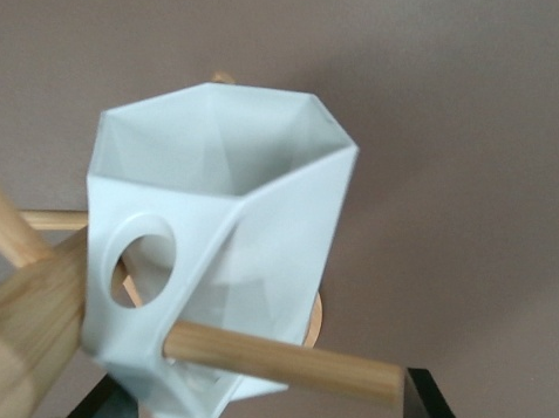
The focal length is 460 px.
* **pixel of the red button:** no red button visible
